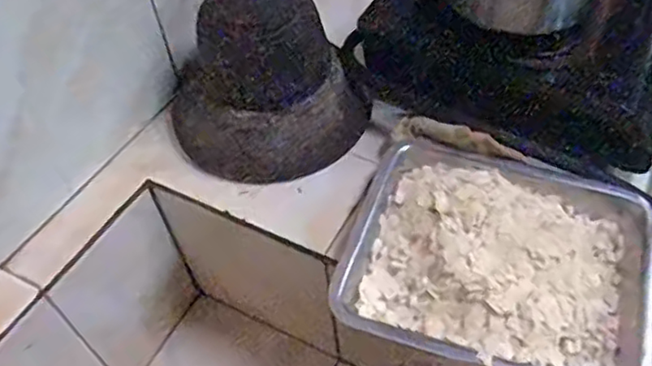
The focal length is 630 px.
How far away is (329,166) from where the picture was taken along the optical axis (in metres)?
0.76

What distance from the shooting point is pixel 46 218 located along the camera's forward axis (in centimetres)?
75.3

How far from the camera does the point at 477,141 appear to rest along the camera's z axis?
0.70m

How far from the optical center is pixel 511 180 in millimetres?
695

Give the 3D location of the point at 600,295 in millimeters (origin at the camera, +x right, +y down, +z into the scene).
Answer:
(275, 114, 610)

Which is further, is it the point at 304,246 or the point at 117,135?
the point at 117,135

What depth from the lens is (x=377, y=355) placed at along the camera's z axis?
1.873ft

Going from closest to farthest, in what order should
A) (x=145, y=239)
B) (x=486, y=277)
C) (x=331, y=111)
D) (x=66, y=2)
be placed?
(x=486, y=277) < (x=66, y=2) < (x=331, y=111) < (x=145, y=239)

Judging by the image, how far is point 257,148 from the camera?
77.7cm

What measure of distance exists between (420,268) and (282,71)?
289mm

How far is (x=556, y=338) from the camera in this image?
1.894 ft

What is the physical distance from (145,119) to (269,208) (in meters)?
0.21

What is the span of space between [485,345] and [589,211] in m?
0.21

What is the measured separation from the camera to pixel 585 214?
68.1 centimetres

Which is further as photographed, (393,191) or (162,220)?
(162,220)

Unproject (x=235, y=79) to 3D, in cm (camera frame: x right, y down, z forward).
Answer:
(-10.7, -12.4, 76.0)

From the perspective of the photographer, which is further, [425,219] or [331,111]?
[331,111]

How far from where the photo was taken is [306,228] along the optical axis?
715mm

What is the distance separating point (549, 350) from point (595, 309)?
2.79 inches

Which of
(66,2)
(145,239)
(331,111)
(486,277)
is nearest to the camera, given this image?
(486,277)

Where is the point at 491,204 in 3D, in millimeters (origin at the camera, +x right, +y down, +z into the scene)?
(175, 23, 649)

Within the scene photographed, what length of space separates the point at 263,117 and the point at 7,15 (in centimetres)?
27.8

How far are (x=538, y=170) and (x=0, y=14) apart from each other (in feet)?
1.86
